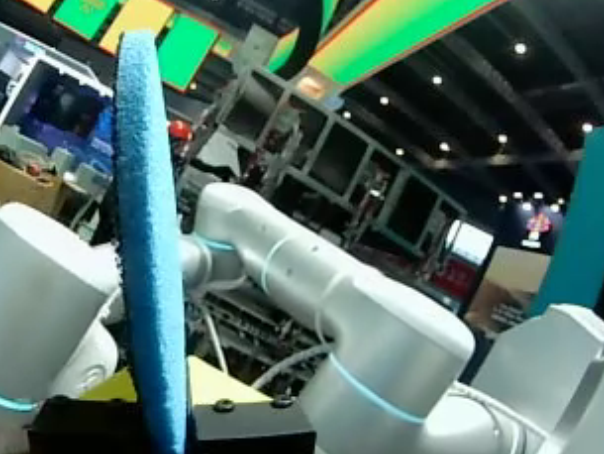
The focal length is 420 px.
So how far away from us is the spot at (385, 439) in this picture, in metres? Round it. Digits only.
0.34
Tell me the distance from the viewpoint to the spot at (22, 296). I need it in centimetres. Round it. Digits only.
20
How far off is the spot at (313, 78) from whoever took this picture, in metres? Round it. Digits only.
6.63
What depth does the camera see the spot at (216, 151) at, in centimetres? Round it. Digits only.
264
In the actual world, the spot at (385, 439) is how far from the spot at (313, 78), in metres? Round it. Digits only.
6.81
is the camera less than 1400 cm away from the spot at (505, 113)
Yes
